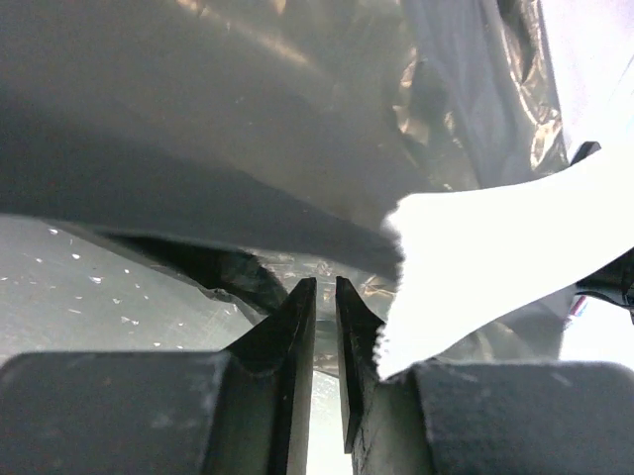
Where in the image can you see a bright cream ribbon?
[485, 257]

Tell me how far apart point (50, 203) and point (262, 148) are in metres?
0.086

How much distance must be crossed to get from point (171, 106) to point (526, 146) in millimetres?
259

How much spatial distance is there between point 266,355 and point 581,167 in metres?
0.361

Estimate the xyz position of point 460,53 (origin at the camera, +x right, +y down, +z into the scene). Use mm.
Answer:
(85, -114, 238)

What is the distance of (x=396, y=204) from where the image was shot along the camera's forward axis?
0.230 meters

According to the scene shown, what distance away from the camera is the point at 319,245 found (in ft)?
0.676

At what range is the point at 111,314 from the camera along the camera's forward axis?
155 millimetres

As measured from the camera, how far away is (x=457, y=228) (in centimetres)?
25.7

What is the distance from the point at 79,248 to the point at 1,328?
37mm

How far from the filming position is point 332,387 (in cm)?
23.0

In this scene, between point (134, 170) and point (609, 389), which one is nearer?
point (609, 389)

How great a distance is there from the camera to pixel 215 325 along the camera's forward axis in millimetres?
182

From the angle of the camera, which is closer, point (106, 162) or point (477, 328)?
point (106, 162)

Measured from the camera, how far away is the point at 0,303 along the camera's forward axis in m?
0.135

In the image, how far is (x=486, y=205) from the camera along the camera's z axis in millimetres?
274

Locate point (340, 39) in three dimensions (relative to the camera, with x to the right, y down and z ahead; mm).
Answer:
(9, -99, 190)
